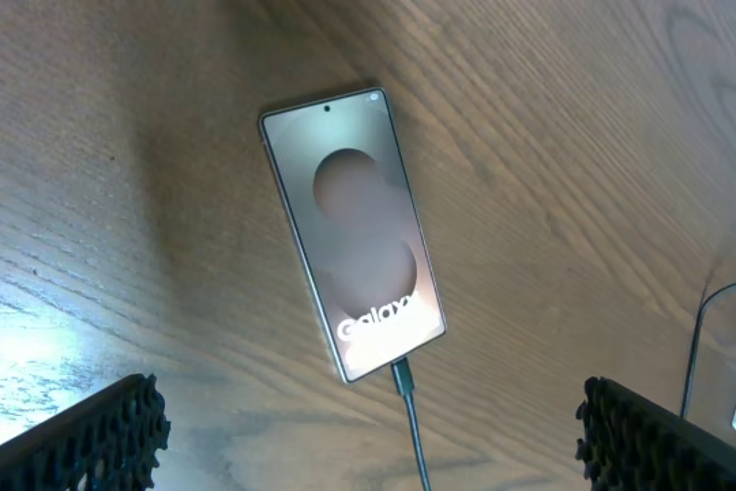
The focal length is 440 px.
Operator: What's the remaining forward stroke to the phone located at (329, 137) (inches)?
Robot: 7
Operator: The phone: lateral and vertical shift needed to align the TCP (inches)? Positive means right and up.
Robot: (-1, 1)
